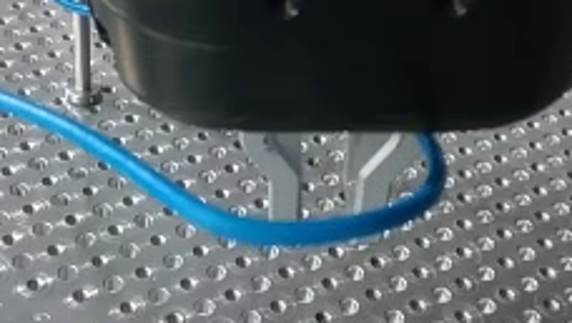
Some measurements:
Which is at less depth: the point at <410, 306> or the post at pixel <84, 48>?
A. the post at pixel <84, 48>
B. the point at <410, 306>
B.
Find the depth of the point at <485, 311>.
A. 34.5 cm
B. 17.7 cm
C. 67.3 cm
A.
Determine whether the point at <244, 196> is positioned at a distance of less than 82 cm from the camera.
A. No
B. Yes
B.
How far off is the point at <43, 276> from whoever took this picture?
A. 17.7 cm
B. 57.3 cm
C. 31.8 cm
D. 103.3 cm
C.
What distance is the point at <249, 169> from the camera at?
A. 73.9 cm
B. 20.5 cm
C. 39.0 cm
C.
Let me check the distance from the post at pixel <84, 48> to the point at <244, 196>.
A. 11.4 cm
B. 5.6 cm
A.
